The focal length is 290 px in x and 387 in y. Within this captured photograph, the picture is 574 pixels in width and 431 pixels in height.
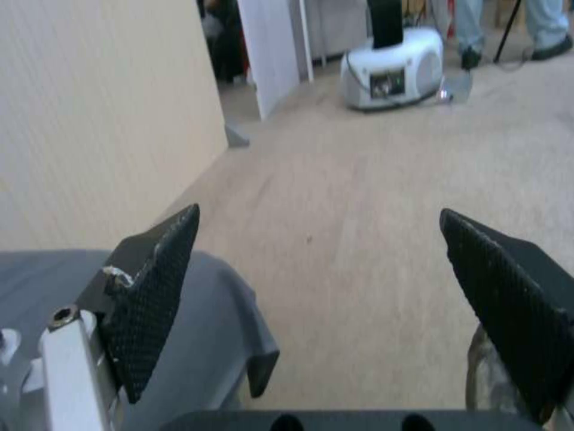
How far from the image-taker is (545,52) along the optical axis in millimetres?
1547

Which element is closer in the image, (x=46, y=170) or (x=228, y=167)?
(x=46, y=170)

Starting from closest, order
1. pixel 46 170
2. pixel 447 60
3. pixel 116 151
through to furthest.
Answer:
pixel 46 170 < pixel 116 151 < pixel 447 60

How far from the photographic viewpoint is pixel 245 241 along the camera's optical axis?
3.207 feet

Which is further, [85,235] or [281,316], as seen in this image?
[85,235]

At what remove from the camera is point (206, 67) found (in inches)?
60.00

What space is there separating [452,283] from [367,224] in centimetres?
28.0

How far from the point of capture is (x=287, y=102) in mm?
2131

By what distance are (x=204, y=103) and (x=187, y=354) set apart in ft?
4.46

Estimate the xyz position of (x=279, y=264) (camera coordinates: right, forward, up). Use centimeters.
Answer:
(-1.9, 85.3, -9.8)

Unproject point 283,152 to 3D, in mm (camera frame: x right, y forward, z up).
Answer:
(-12, 1461, 244)

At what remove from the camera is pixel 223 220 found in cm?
111.2

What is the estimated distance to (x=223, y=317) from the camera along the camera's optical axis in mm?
351

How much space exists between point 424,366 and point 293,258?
1.344ft

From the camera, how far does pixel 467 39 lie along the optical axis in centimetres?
169.1

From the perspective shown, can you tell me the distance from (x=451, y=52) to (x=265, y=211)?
1.81m

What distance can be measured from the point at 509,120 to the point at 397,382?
107.1cm

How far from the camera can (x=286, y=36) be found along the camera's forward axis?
7.471 ft

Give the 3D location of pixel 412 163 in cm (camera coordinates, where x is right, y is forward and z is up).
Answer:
(47.4, 110.1, 15.5)

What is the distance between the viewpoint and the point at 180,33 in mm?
1361

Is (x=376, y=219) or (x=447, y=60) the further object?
(x=447, y=60)

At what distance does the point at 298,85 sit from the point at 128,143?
1610 mm

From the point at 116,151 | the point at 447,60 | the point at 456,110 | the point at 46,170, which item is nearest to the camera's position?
the point at 46,170
